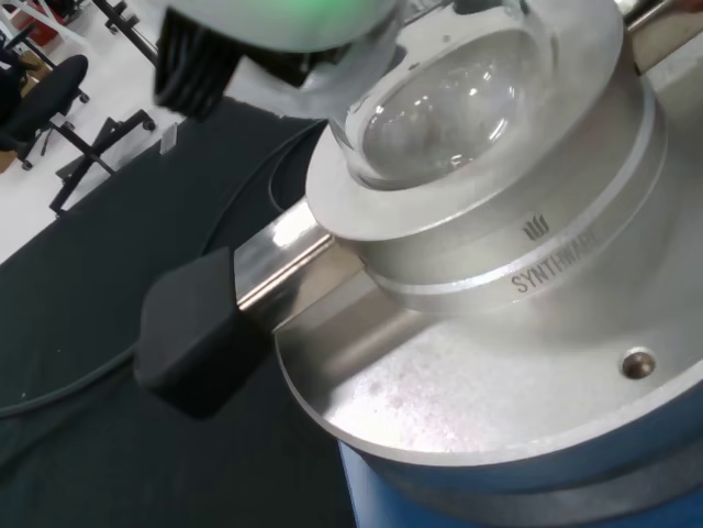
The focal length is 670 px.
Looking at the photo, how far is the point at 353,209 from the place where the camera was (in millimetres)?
147

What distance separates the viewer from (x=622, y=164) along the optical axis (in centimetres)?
13.0

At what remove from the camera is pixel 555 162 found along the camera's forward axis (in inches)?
4.81

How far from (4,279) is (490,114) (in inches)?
26.61

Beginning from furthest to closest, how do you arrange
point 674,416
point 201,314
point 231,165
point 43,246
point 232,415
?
point 43,246 → point 231,165 → point 232,415 → point 201,314 → point 674,416

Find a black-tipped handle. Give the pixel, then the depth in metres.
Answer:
(199, 347), 0.158 metres

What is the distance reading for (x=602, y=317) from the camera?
126 millimetres

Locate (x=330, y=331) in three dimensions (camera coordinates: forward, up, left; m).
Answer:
(0.169, -0.017, 0.006)

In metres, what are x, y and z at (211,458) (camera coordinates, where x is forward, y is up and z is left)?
(0.334, -0.096, 0.071)

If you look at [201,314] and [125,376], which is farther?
[125,376]

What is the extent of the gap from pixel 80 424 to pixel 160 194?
9.15 inches

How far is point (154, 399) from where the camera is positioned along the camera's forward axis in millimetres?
396

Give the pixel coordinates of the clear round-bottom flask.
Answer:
(450, 99)

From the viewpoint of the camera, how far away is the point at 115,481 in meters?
0.368

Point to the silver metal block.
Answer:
[494, 220]

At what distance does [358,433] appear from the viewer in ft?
0.469

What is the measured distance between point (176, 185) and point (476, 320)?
483 millimetres

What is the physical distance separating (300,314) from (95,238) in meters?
0.501

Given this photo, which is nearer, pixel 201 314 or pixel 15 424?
pixel 201 314

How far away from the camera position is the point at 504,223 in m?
0.127
